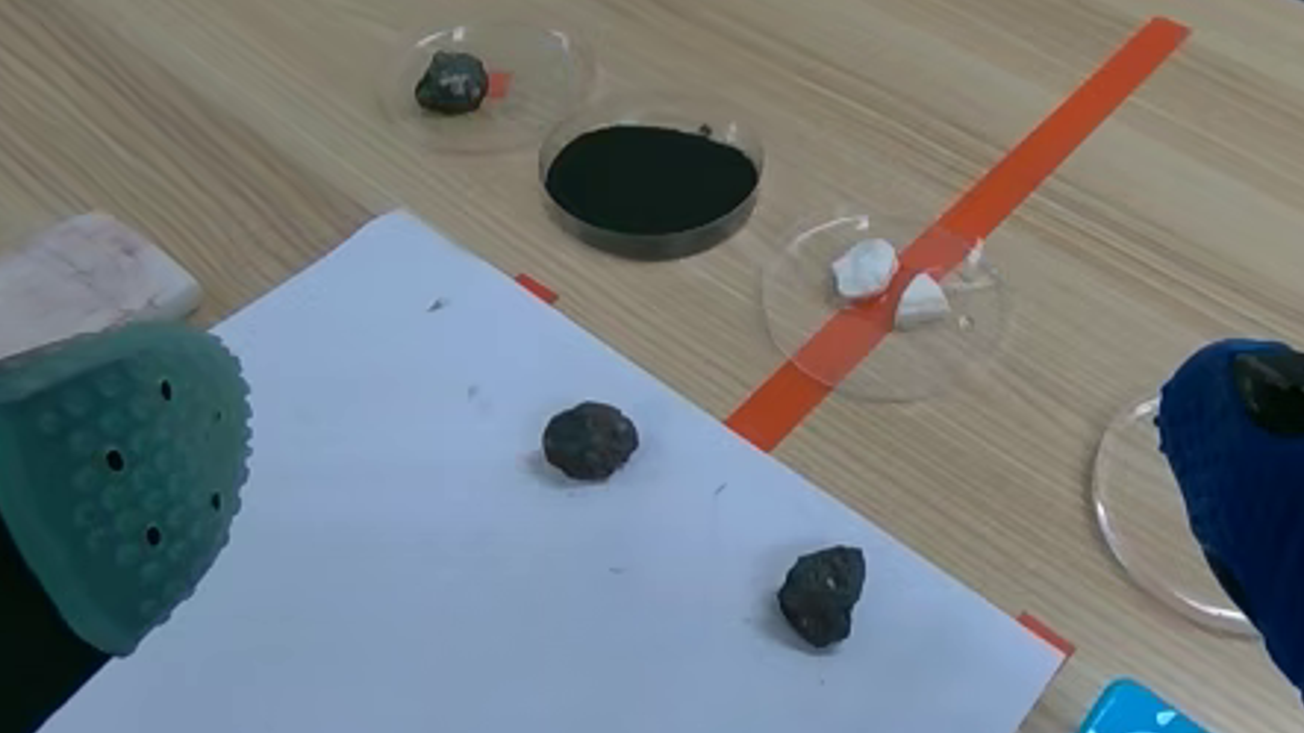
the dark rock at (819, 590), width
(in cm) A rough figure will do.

2

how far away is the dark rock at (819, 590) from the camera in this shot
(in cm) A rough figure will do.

33

